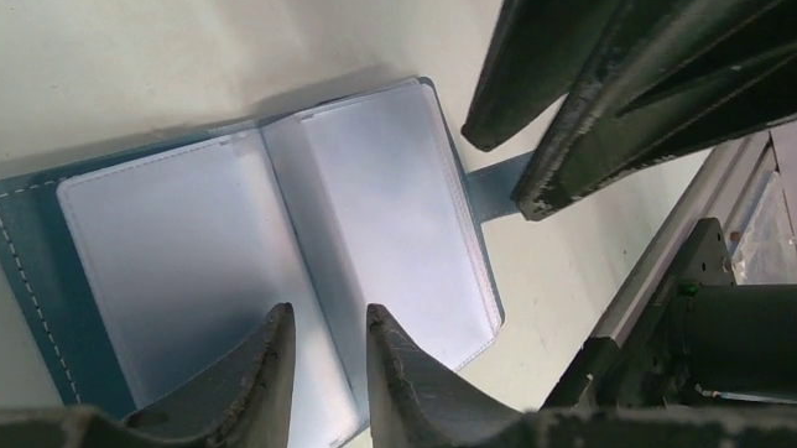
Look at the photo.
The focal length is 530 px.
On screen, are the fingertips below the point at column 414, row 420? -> No
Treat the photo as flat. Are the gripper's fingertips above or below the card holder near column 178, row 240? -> Below
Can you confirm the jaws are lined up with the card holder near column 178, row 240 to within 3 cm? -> No
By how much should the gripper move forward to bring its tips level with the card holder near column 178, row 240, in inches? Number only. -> 0.4
